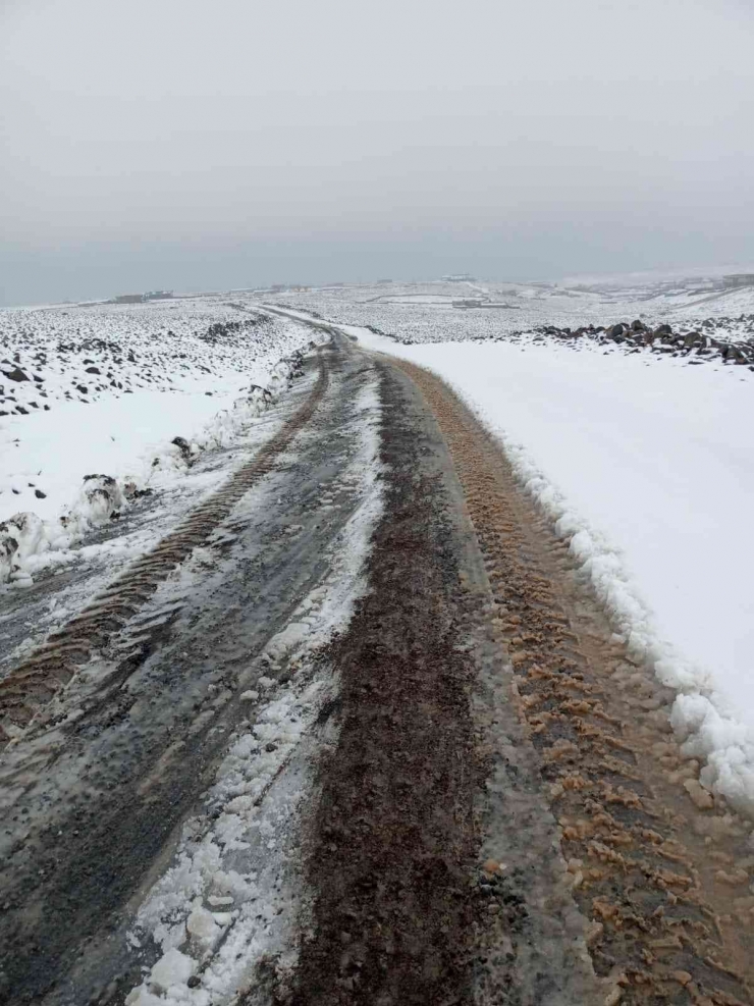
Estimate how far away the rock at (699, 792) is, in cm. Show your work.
Edge pixels: (687, 779), (710, 809)
Real span ≈ 17.7 cm
Span in pixels = √((710 - 687)² + (809 - 779)²) = 38 px
Focal length ≈ 540 px
Distance = focal length × real span / span in pixels = 540 × 17.7 / 38 = 251.5 cm
